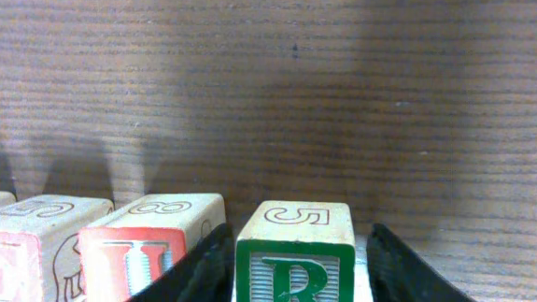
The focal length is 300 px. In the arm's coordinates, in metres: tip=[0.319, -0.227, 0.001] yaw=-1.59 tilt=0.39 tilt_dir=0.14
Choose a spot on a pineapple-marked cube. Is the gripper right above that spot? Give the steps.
Pineapple-marked cube: at (139, 240)
Where the gripper would land: (295, 241)
Gap right in the picture ≈ -0.040 m
Gap up in the picture ≈ 0.007 m
Picture right, in the arm's axes = (cos(yaw), sin(yaw)) = (cos(-1.59), sin(-1.59)) = (-0.019, -1.000)
Picture up, in the arm's axes = (-sin(yaw), cos(yaw)) = (1.000, -0.019)
Move = gap right · picture right + gap up · picture up = -0.040 · (-0.019, -1.000) + 0.007 · (1.000, -0.019) = (0.008, 0.040) m
New position = tip + move = (0.319, -0.227) + (0.008, 0.040) = (0.327, -0.187) m
Length of the move = √(0.008² + 0.040²) = 0.041 m
Lined up (within 0.02 m)? 0.041 ≥ 0.02, so no
